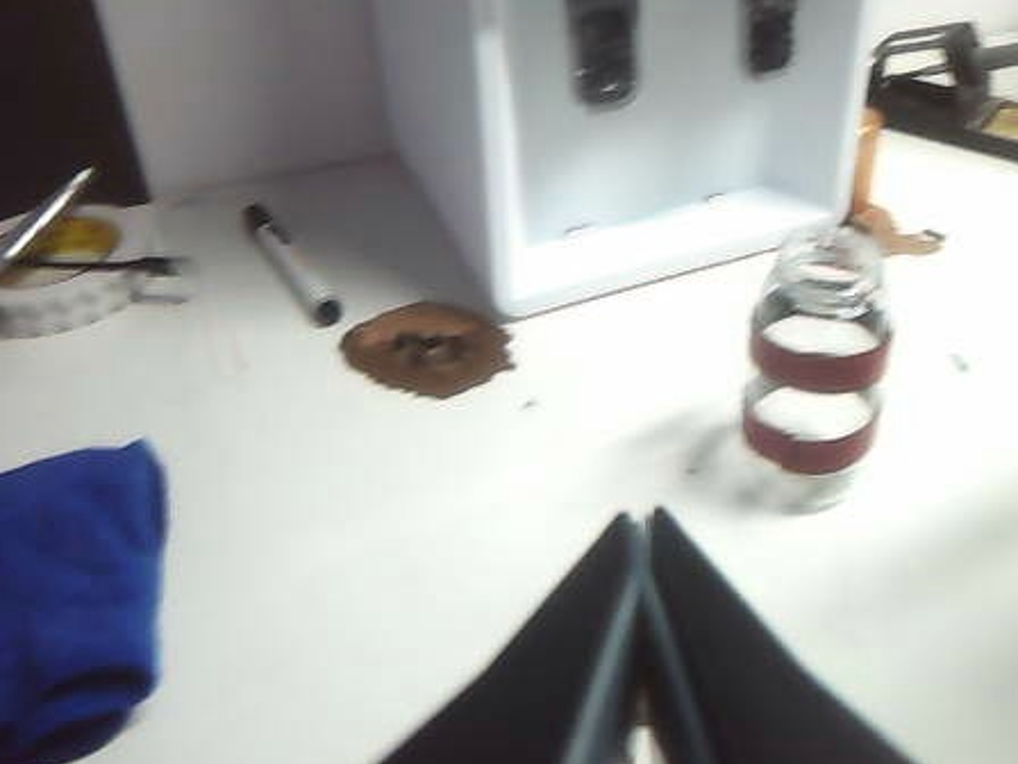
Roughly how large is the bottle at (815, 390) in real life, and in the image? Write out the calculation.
Real span ≈ 14.1 cm
Endpoints: (804, 507), (831, 226)
Span in pixels = sqrt((831 - 804)^2 + (507 - 226)^2) = 282 px
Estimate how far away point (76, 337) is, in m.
0.652
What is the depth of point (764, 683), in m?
0.075
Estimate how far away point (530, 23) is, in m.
0.574
